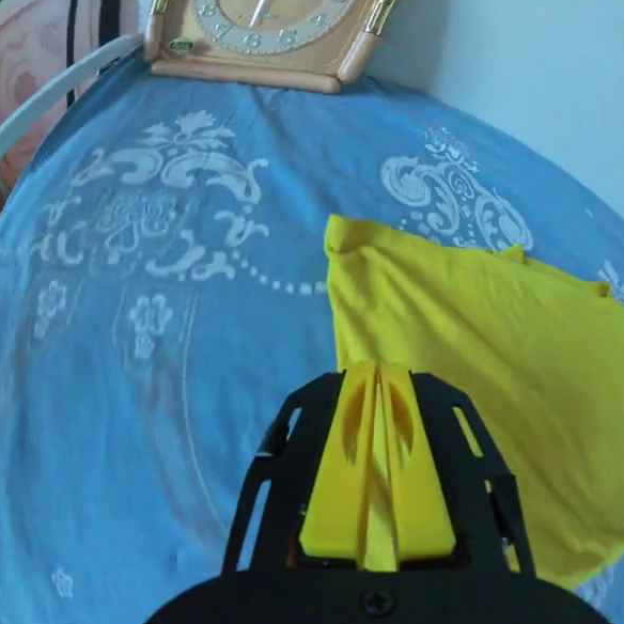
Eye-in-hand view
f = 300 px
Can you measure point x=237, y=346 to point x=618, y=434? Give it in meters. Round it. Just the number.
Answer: 0.72
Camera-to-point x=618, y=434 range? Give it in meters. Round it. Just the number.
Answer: 0.35
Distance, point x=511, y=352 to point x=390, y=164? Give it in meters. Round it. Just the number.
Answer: 0.43
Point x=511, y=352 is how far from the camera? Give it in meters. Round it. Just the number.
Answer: 0.39
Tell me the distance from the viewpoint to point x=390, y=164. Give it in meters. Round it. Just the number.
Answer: 0.57
